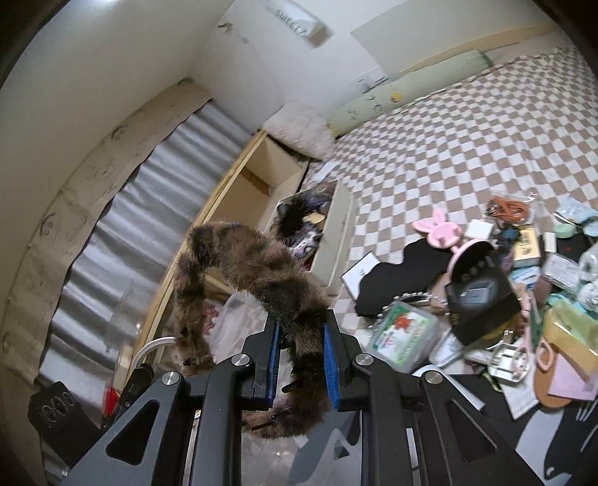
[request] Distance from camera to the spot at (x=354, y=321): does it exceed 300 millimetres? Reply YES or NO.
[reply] YES
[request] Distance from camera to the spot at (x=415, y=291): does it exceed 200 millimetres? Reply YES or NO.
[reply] YES
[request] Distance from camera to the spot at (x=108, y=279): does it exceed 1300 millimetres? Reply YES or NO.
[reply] NO
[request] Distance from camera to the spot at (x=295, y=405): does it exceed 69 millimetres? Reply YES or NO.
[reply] YES
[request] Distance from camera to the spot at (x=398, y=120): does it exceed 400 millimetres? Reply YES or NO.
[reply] YES
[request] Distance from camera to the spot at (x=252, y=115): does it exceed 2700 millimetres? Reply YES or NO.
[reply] NO
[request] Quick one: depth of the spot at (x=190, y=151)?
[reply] 1016 millimetres
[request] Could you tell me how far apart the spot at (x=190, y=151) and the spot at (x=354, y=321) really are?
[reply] 1119 millimetres
